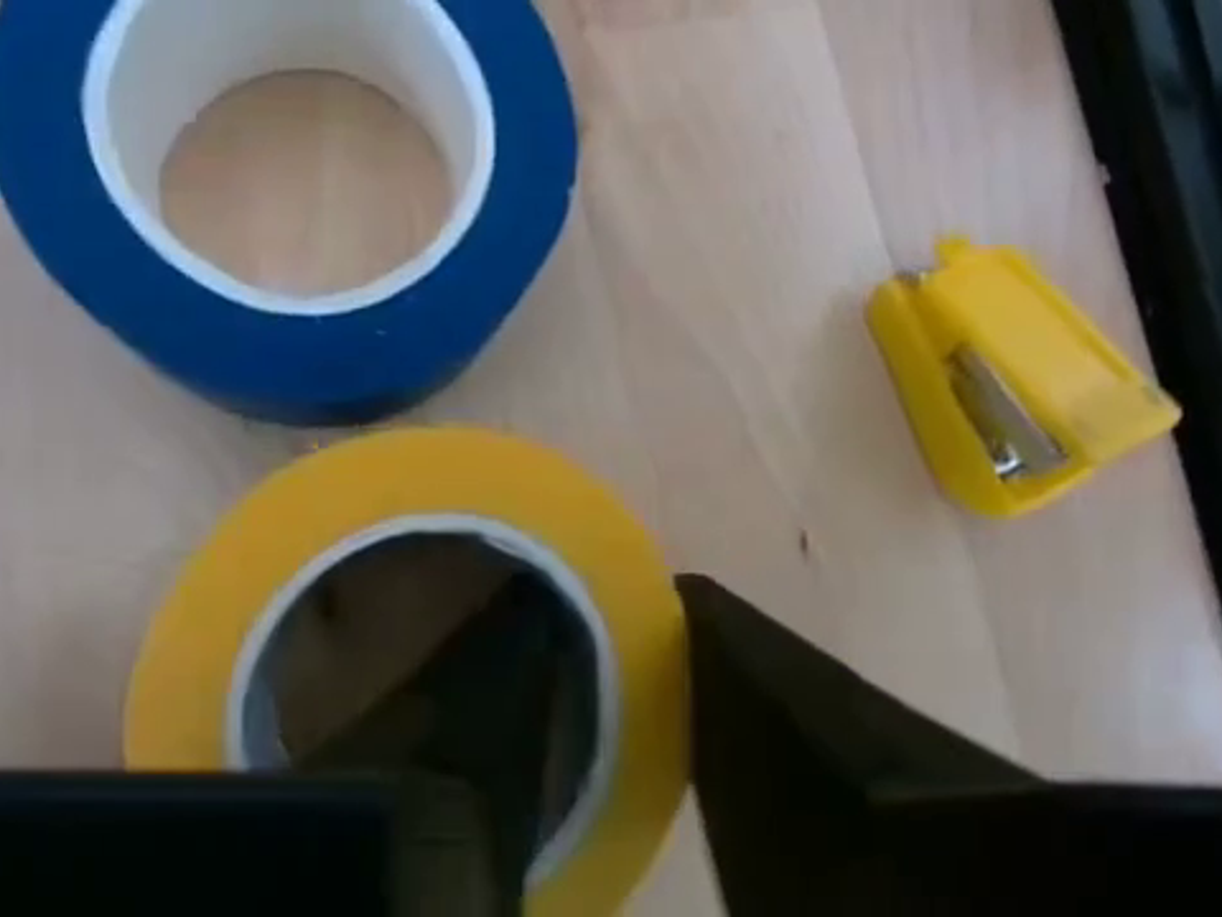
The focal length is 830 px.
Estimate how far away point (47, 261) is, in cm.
8.5
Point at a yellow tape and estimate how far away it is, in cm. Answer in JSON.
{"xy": [406, 472], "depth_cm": 8.9}
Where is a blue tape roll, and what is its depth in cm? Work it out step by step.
Position in the image: (105, 72)
Opposite edges: (11, 211), (566, 211)
Size in the image = 566 - 11 = 555 px
Real size ≈ 5.9 cm
Depth = focal length × real size / size in the image = 830 × 5.9 / 555 = 8.8 cm
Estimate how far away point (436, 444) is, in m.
0.090
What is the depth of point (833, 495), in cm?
12.9
